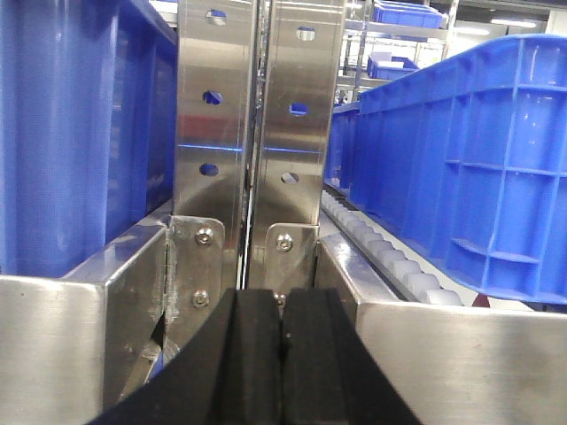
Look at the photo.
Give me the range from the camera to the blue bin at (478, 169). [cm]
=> 27.7 cm.
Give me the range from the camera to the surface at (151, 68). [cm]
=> 34.9 cm.
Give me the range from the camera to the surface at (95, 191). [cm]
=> 26.2 cm.
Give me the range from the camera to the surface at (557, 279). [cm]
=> 26.5 cm.
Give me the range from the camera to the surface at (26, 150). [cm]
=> 22.6 cm.
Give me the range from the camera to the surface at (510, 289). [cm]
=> 26.4 cm.
